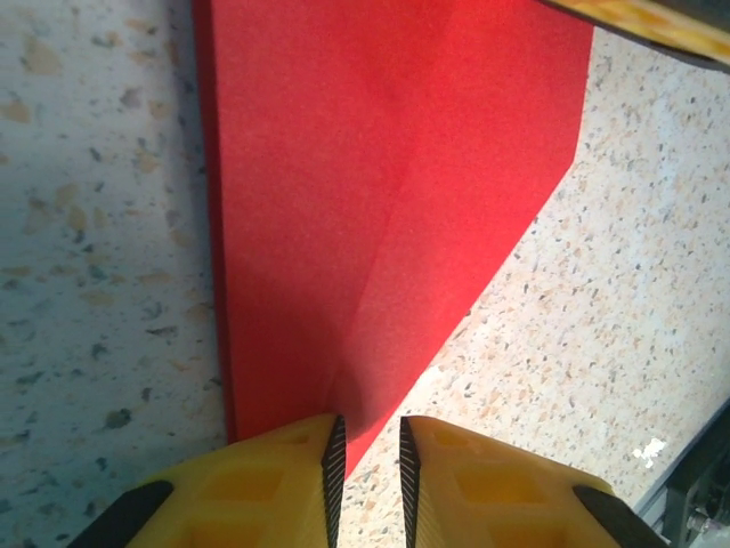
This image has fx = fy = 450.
The camera sees the spot at (103, 419) at a depth of 6.8 cm.
From the lens, the spot at (274, 473) is about 6.9 cm away.
The picture puts the spot at (160, 240) at a depth of 6.6 cm.
A straight line from the spot at (194, 422) to the spot at (106, 443) would be 1.3 cm long.
The actual distance between the spot at (103, 419) and the spot at (274, 473) is close to 2.8 cm.
Along the camera's viewing axis, the spot at (106, 443) is 7.0 cm out.
The spot at (202, 291) lies at roughly 7.2 cm from the camera.
The camera is separated from the spot at (194, 422) by 7.7 cm.
